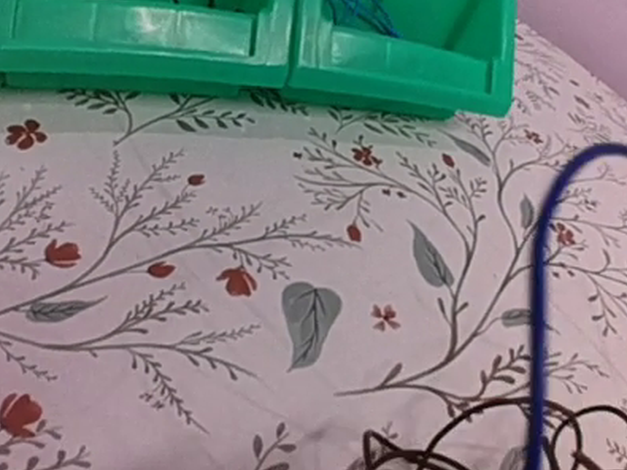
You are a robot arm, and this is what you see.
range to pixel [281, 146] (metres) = 0.22
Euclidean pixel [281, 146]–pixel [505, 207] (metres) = 0.11
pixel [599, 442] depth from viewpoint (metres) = 0.16
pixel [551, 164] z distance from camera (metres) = 0.30
